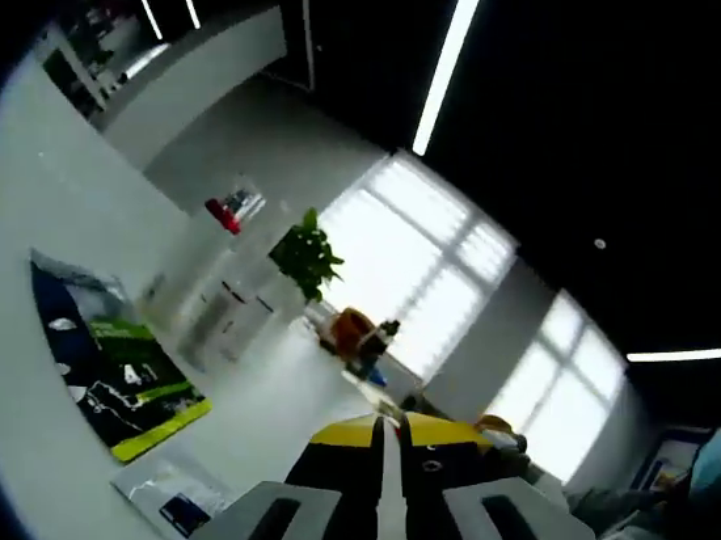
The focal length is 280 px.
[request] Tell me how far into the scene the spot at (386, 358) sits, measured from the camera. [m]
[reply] Roughly 2.263m.
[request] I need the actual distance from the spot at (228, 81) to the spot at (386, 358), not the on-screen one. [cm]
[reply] Roughly 308.1cm.
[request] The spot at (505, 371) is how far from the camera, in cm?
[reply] Roughly 222.2cm.
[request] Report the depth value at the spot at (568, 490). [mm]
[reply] Roughly 1715mm.
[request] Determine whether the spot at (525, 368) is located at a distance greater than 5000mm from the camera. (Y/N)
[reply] N.
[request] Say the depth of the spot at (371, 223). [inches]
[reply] Roughly 102.2in.
